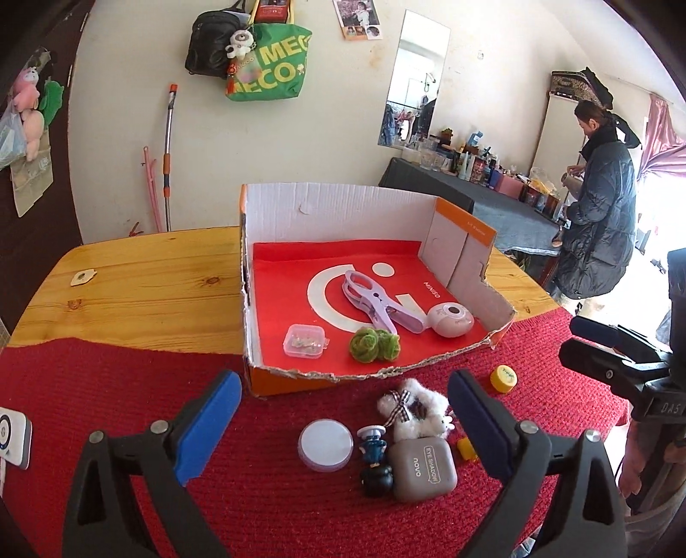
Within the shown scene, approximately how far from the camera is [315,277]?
0.331m

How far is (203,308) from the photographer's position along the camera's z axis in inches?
10.43

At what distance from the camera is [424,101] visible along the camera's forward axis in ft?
3.569

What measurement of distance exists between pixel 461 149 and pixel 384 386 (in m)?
1.542

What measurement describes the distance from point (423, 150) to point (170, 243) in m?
1.271

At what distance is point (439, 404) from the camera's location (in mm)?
197

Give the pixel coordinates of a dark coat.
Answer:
(600, 215)

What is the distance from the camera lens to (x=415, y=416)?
186 millimetres

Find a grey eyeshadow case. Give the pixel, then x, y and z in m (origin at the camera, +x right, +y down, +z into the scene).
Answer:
(422,470), at (0.054, 0.118, 0.146)

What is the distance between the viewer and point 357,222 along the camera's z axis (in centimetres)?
35.6

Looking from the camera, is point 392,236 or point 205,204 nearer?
point 392,236

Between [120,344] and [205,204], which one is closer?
[120,344]

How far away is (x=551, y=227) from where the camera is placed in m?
1.004

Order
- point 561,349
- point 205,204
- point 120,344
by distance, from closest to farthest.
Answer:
point 561,349, point 120,344, point 205,204

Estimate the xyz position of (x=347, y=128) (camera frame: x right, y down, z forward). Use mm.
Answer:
(16, -845, 1122)

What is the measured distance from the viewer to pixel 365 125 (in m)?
1.132

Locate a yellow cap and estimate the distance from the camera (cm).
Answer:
[504,379], 22.6 cm

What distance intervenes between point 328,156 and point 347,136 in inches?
5.76

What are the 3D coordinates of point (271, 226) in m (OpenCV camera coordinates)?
(-0.093, -0.091, 0.317)

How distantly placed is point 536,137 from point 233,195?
6.985 feet

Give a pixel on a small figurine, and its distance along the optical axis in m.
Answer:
[375,459], 0.154 m

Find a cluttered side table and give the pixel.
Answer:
(493, 189)

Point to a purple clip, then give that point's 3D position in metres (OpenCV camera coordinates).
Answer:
(373,303), at (0.031, 0.005, 0.277)
